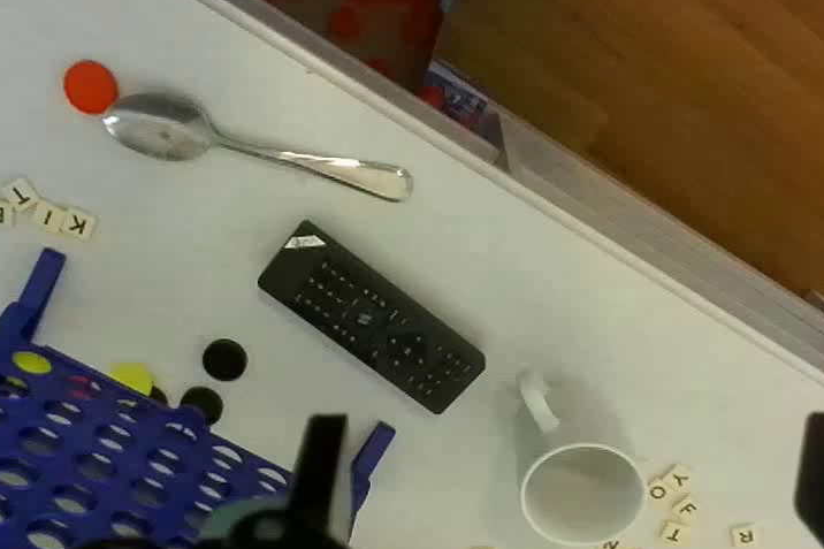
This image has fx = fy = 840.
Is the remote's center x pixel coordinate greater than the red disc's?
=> yes
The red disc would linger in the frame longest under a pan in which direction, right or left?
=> left
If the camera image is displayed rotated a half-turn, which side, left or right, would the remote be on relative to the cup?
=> right
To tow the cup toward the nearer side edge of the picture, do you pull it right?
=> yes
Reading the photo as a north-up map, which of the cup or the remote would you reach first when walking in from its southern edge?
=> the cup
